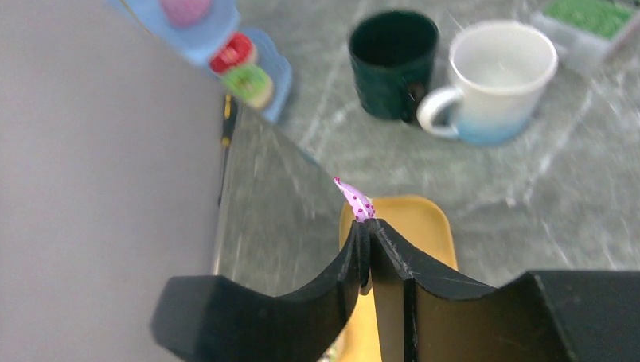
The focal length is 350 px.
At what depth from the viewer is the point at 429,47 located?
0.34 m

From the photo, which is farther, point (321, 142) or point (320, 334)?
point (321, 142)

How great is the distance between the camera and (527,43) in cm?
31.1

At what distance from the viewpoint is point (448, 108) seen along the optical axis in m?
0.33

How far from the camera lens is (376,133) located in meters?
0.39

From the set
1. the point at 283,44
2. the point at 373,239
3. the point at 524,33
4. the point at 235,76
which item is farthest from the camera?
the point at 283,44

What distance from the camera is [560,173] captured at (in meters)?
0.33

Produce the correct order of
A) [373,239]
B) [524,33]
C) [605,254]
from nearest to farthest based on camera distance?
[373,239]
[605,254]
[524,33]

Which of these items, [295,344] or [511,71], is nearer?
[295,344]

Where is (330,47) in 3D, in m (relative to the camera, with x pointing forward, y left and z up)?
(0.473, -0.015, 0.183)

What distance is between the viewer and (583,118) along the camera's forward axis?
0.35 meters

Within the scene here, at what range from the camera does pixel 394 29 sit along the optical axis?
14.57 inches

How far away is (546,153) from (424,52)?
0.16 metres

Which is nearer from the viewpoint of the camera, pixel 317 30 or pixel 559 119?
pixel 559 119

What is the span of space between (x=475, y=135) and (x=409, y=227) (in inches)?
4.55

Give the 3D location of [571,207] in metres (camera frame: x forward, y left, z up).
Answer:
(0.310, -0.232, -0.024)

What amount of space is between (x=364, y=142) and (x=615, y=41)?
27.4cm

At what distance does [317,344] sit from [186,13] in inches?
15.61

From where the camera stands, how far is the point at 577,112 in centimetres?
35.4

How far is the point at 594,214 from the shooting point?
0.994ft

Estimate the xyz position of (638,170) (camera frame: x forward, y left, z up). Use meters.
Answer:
(0.314, -0.300, 0.010)

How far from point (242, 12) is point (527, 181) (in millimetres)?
476

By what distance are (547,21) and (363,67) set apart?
0.22 m
